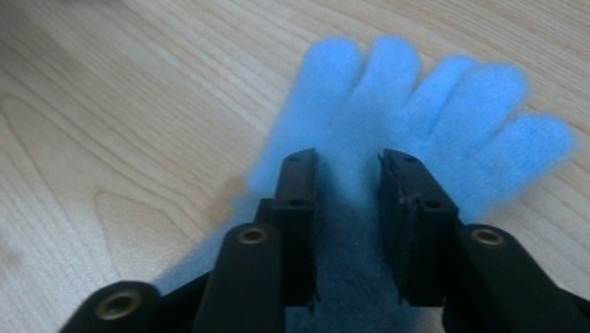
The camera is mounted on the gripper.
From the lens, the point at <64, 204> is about 11.9 centimeters away.
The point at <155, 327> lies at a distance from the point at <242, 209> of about 6.0 centimeters.
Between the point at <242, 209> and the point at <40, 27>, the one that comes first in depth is the point at <242, 209>.
